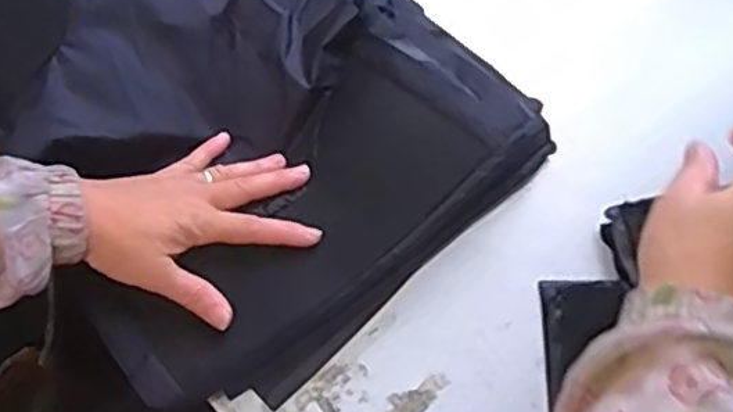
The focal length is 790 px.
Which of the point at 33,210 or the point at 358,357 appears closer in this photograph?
the point at 33,210

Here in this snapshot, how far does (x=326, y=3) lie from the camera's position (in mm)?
593

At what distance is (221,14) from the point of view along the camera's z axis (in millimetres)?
584

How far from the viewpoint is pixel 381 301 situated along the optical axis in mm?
547

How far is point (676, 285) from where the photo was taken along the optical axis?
0.409 meters

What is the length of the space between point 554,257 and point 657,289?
169 millimetres

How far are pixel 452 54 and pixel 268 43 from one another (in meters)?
0.135

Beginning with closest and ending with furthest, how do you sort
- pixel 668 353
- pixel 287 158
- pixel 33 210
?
pixel 668 353 < pixel 33 210 < pixel 287 158

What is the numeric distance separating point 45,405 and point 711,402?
0.555m

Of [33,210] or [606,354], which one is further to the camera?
[33,210]

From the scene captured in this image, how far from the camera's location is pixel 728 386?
0.376 meters

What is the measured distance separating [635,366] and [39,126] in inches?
15.61

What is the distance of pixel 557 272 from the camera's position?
1.890 feet

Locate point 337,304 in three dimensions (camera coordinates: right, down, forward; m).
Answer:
(-0.020, 0.064, 0.523)

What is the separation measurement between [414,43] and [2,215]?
0.314 meters

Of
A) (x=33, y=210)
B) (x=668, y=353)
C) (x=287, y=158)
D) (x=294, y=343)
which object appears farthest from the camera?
(x=287, y=158)

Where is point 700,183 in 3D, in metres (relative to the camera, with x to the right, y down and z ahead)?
(0.177, -0.013, 0.454)

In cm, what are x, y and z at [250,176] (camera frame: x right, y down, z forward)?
(-8.2, -2.0, 54.6)

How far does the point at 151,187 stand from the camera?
515 millimetres

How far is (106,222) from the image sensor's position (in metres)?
0.478

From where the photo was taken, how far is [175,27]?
0.571 meters

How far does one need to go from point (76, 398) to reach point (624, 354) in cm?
51.0
